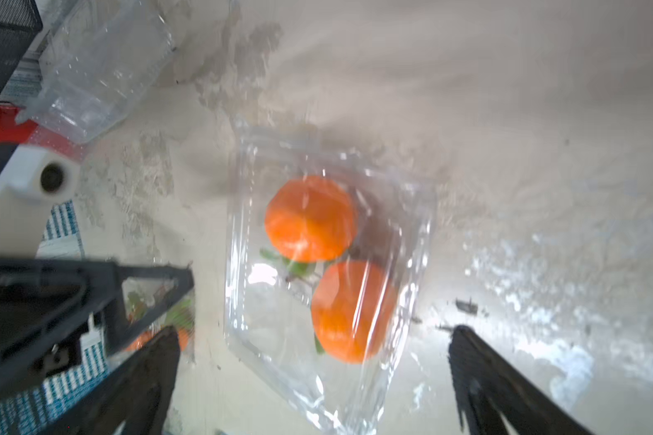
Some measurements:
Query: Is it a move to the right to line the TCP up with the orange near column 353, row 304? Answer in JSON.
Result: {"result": true}
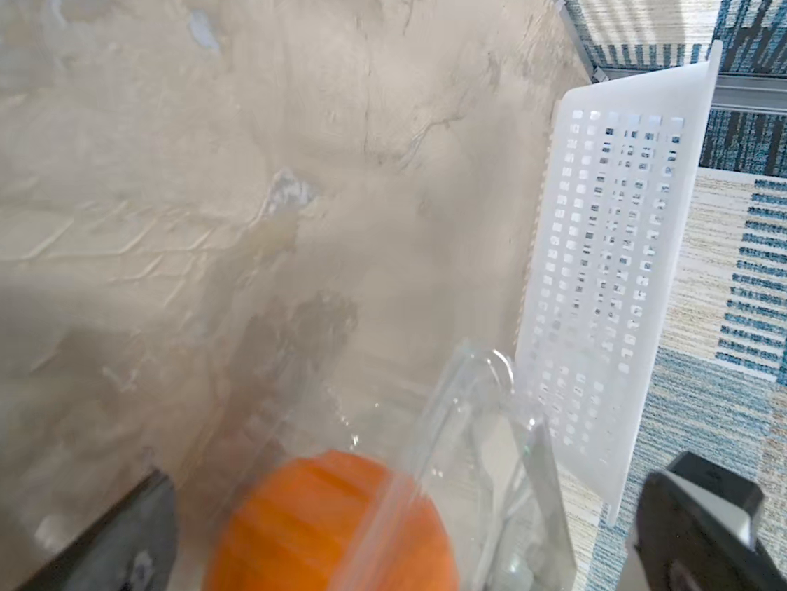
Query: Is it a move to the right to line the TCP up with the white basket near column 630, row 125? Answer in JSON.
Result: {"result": true}
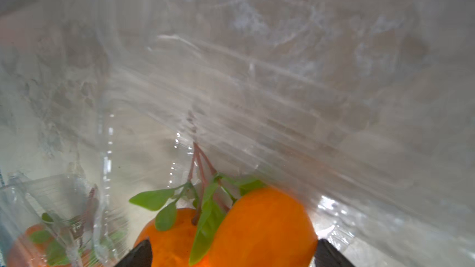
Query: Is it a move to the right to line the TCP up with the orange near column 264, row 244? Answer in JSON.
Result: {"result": true}
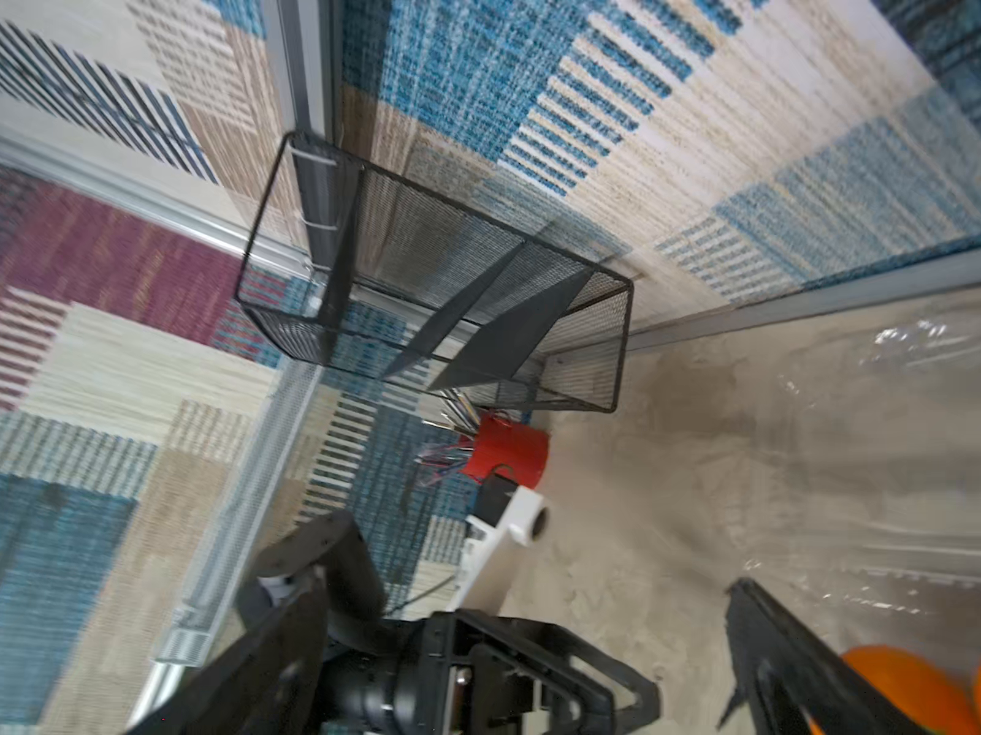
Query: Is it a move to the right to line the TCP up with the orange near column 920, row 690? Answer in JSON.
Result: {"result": true}
